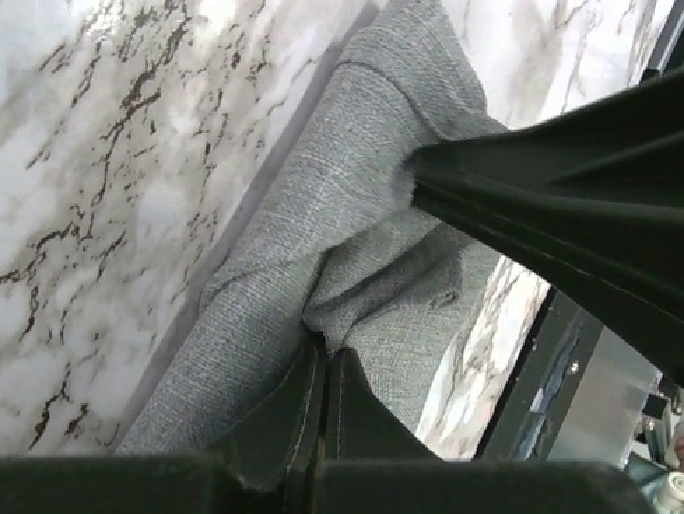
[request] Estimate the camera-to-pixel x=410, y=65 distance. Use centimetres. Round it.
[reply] 13cm
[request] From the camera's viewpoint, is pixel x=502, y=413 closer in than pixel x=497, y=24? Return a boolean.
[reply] false
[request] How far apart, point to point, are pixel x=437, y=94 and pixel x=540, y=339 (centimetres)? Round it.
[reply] 23cm
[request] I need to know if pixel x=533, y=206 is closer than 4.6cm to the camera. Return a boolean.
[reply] false
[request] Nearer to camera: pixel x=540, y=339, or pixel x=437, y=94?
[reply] pixel x=437, y=94
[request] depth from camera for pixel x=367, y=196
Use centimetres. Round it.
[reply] 13cm
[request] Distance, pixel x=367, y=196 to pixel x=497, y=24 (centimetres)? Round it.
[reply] 10cm
